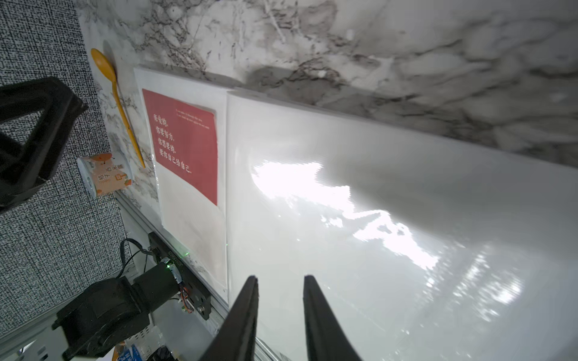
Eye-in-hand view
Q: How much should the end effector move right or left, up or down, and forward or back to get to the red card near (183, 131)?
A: 0.111 meters left, 0.028 meters up, 0.159 meters forward
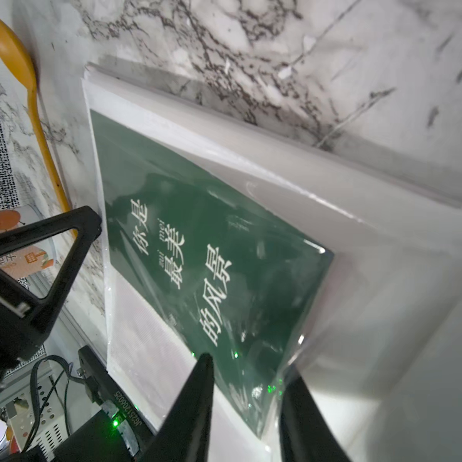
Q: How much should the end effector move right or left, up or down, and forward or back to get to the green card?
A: 0.011 meters left, 0.023 meters up, 0.029 meters forward
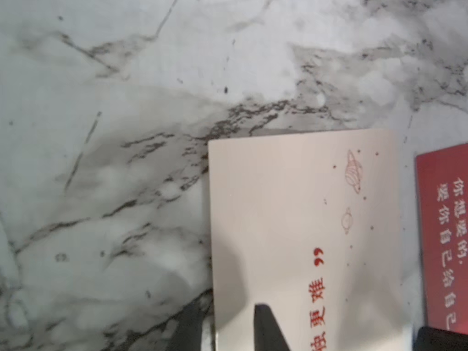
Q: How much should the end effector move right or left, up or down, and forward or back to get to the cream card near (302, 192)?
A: 0.027 meters right, 0.027 meters up, 0.025 meters forward
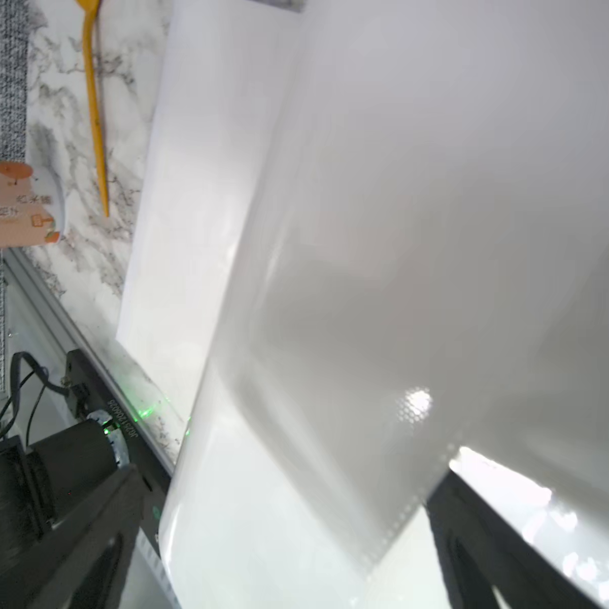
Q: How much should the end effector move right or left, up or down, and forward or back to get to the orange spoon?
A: 0.148 meters left, 0.104 meters up, 0.227 meters forward
